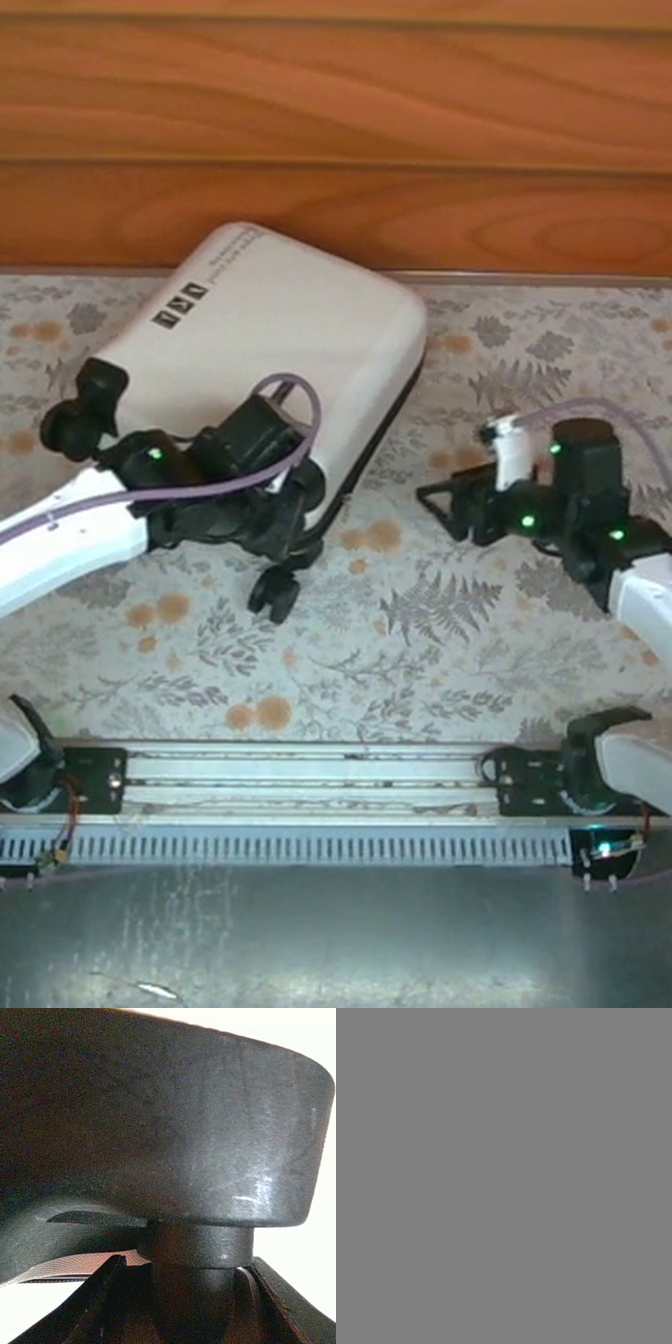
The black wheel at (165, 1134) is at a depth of 0.062 metres.
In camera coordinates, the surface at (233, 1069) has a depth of 0.059 metres.
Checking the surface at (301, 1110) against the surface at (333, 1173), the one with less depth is the surface at (301, 1110).
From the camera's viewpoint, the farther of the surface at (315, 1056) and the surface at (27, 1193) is the surface at (315, 1056).
